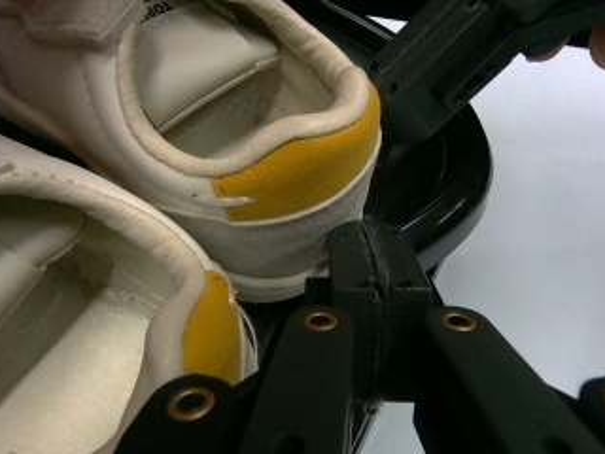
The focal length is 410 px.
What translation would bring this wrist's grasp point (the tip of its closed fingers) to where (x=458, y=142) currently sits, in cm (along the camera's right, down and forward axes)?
(5.0, -4.3, 5.9)

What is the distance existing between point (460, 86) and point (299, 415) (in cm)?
9.8

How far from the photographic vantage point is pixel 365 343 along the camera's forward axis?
0.240 ft

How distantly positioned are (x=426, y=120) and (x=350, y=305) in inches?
2.79

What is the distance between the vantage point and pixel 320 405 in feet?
0.160

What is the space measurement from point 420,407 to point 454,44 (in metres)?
0.091

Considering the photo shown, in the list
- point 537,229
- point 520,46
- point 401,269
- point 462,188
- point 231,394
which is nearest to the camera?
point 231,394

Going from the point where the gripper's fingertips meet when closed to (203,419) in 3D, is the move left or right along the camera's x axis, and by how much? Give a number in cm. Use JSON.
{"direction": "left", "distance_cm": 2.8}

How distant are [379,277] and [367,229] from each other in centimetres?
1.9

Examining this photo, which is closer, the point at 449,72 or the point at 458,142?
the point at 449,72

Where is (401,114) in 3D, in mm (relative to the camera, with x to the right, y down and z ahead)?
(29, -32, 116)

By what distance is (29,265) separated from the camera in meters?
0.085

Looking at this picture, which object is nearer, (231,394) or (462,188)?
(231,394)

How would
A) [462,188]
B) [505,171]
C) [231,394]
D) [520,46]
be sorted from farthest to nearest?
1. [505,171]
2. [462,188]
3. [520,46]
4. [231,394]

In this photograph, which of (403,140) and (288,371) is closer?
(288,371)

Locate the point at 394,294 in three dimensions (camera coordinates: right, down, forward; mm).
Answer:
(16, 12, 71)

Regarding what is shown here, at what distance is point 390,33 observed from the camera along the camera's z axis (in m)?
0.187

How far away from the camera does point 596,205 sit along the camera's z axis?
0.259 metres

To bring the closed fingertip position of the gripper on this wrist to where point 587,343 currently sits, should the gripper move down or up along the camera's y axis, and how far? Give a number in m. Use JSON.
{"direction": "down", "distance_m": 0.055}

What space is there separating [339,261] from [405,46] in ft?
0.228

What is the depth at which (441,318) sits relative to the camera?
6.7 cm

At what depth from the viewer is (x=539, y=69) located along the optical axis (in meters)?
0.351

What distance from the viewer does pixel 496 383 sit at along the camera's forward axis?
0.053 metres

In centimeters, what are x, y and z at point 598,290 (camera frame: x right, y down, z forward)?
(17.0, 3.7, 22.4)

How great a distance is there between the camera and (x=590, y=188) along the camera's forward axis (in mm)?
267

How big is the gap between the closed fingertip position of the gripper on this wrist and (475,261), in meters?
0.164

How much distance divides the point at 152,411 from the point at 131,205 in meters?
0.043
